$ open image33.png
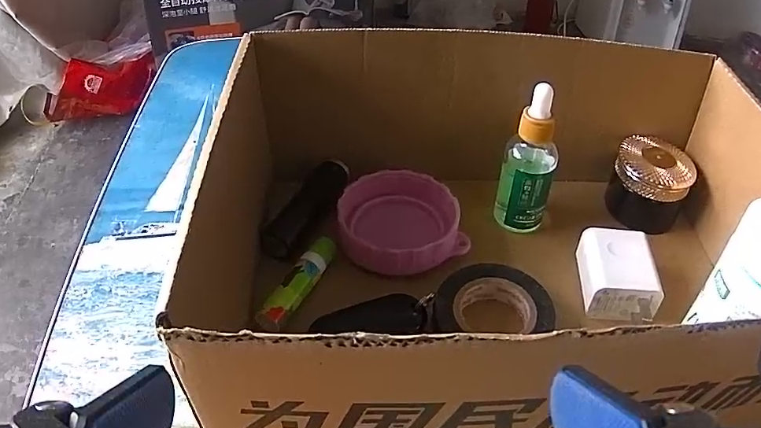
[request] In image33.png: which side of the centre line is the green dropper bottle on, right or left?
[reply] right
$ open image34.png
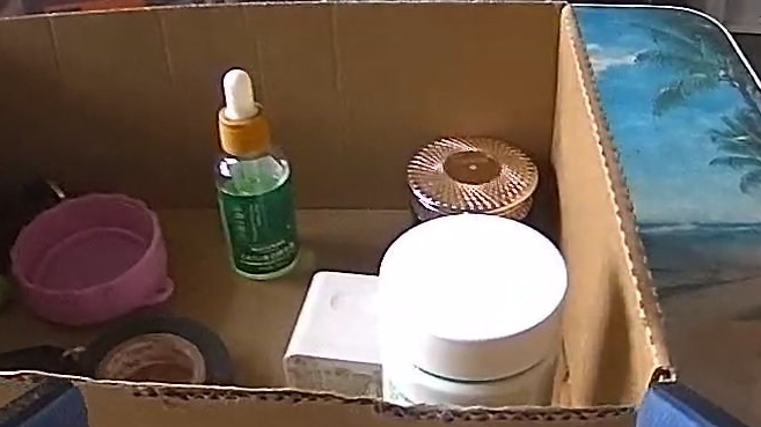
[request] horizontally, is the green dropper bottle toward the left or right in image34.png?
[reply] left
